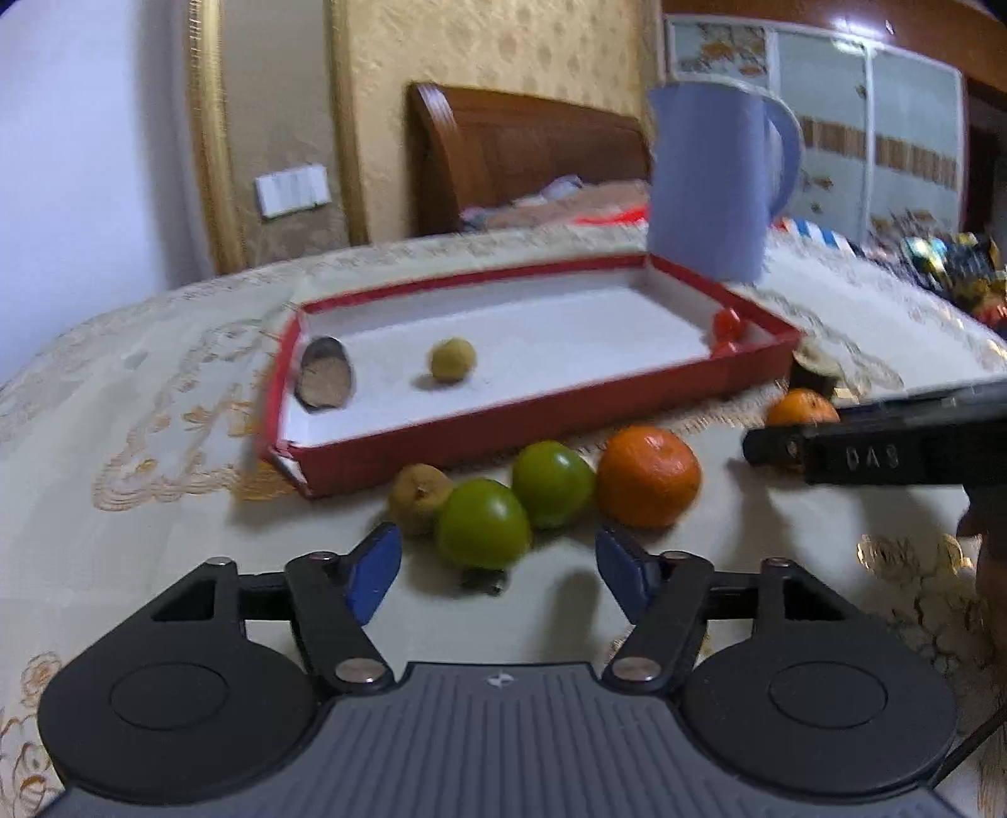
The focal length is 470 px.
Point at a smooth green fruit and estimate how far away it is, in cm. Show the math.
Location: (484, 529)
Endpoints: (438, 520), (531, 526)
Apparent span = √((531 - 438)² + (526 - 520)²) = 93 px
Real span ≈ 3.3 cm
Depth = focal length · real span / apparent span = 470 · 3.3 / 93 = 16.7 cm
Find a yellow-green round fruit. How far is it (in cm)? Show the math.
Location: (452, 359)
Endpoints: (429, 360), (476, 360)
Apparent span = 476 - 429 = 47 px
Real span ≈ 2.8 cm
Depth = focal length · real span / apparent span = 470 · 2.8 / 47 = 28.0 cm
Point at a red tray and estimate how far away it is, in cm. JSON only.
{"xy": [582, 345], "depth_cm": 32.1}
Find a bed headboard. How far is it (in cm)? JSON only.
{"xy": [480, 148], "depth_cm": 123.7}
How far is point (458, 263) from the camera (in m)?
0.528
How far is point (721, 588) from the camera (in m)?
0.087
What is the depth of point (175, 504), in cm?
19.9
